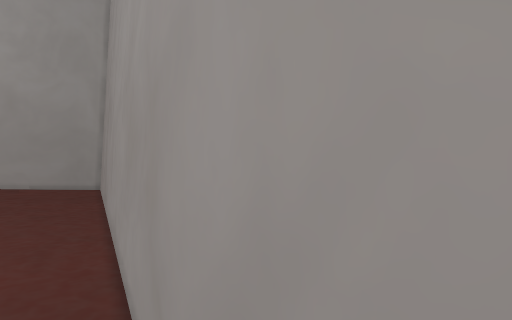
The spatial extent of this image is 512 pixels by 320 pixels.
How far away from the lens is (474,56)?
0.303 feet

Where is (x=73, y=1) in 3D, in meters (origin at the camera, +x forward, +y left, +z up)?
(2.670, 1.480, 1.285)

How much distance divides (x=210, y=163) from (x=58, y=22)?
300.7 centimetres

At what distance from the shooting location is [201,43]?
1.089 ft

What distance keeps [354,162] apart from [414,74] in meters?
0.039

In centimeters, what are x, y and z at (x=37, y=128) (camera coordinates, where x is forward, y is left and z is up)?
(258.8, 171.8, 24.8)

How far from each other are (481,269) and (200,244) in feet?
0.811

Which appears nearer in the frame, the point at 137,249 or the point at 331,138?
the point at 331,138

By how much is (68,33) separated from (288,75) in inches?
121.10

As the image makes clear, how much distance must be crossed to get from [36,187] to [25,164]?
0.195 metres

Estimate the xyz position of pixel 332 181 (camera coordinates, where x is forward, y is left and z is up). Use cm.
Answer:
(14.4, -3.3, -0.9)

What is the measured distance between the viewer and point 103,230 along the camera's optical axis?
1424mm

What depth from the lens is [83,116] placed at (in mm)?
2729

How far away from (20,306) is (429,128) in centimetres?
89.7

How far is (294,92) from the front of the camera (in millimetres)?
174

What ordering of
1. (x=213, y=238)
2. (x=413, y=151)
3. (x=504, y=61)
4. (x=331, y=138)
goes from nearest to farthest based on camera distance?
(x=504, y=61) < (x=413, y=151) < (x=331, y=138) < (x=213, y=238)

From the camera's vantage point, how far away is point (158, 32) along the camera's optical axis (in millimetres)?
565

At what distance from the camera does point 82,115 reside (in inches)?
107.31

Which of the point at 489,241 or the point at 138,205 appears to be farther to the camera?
the point at 138,205

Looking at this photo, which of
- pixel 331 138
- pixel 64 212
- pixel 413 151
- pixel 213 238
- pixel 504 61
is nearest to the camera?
pixel 504 61

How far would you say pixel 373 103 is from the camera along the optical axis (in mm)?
125

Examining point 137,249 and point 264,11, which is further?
point 137,249

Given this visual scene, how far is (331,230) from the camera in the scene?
0.143m
